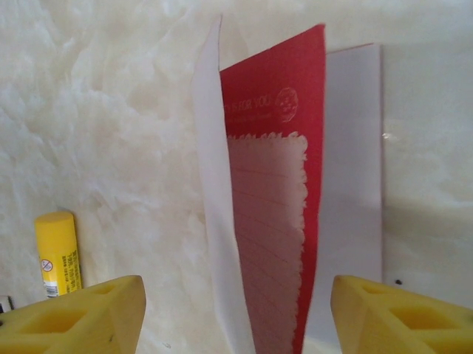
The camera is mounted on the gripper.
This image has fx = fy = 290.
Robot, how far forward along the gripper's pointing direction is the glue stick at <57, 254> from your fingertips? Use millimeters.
97 millimeters.
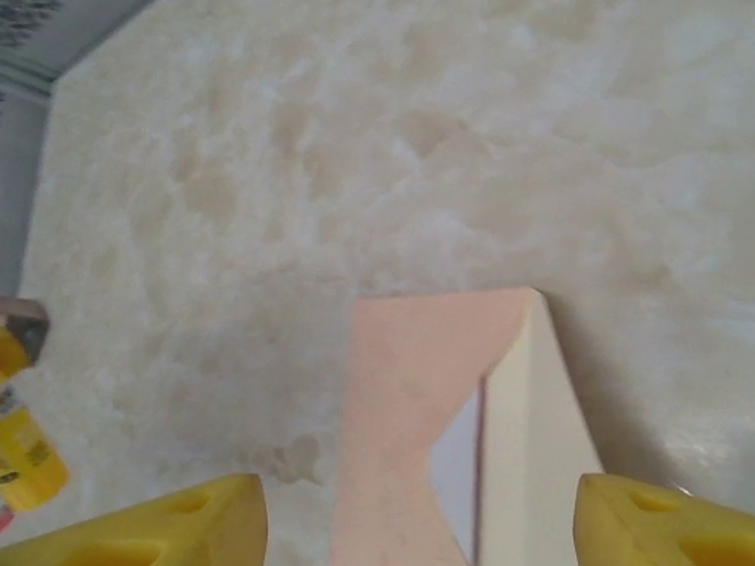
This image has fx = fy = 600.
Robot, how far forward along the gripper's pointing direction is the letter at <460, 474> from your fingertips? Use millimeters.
134 millimeters.
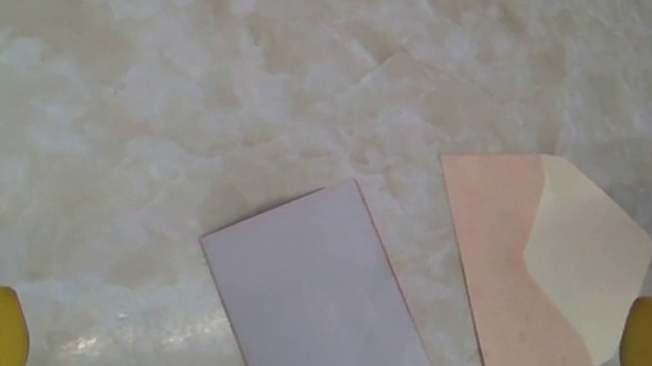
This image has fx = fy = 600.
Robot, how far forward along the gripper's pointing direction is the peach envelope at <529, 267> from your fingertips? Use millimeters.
267 millimeters.
